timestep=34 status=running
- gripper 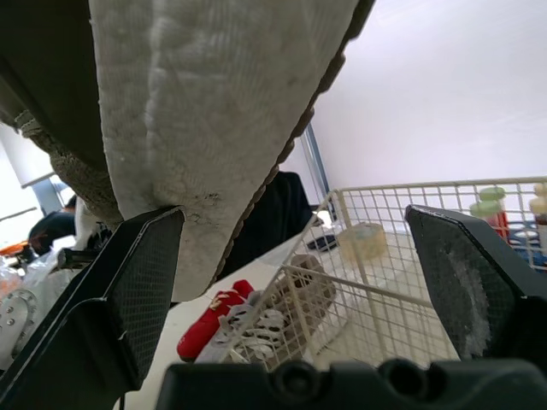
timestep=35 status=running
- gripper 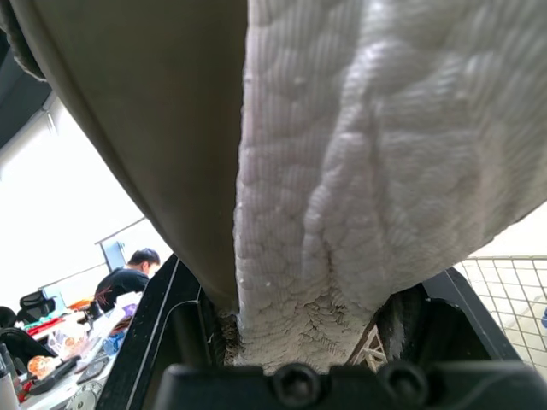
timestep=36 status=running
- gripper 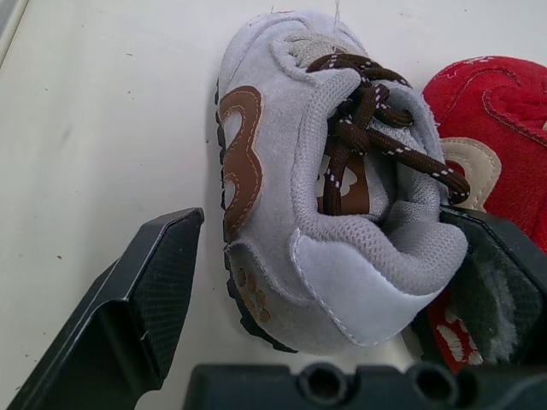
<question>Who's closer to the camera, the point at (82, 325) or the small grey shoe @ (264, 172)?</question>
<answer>the point at (82, 325)</answer>
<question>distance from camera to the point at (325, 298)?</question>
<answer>68 millimeters</answer>
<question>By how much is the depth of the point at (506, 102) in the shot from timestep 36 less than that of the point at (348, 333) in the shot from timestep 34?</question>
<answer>352 millimeters</answer>
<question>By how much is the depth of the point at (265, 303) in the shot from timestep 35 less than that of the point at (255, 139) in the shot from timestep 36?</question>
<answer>26 millimeters</answer>
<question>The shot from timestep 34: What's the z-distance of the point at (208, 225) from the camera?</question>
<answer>118 millimeters</answer>
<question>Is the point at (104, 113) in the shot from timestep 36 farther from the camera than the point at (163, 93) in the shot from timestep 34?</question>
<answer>yes</answer>
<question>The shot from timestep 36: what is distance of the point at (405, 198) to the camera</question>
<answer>86 millimeters</answer>
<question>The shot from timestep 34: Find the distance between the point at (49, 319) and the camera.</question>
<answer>57 millimeters</answer>
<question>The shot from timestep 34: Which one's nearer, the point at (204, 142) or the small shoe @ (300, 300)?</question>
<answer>the point at (204, 142)</answer>
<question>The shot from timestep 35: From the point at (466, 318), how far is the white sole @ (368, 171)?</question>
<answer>33 millimeters</answer>
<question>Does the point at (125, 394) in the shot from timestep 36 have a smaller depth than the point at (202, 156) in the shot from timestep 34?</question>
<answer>yes</answer>
